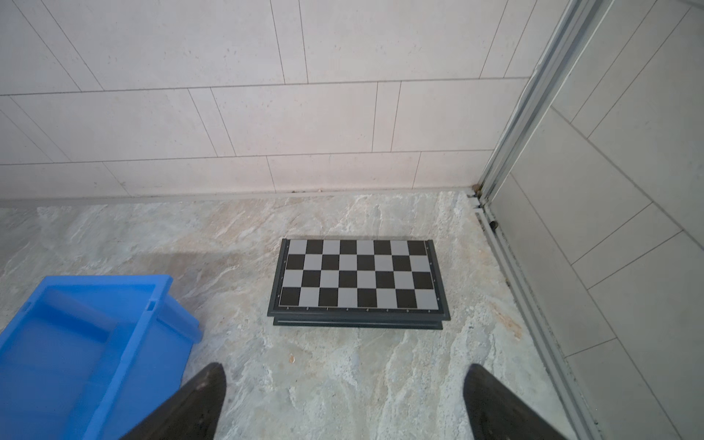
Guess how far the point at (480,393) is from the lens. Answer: approximately 8.1 cm
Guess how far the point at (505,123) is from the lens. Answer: approximately 47.6 cm
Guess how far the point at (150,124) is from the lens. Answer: approximately 43.5 cm
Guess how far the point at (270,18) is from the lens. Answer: approximately 34.6 cm
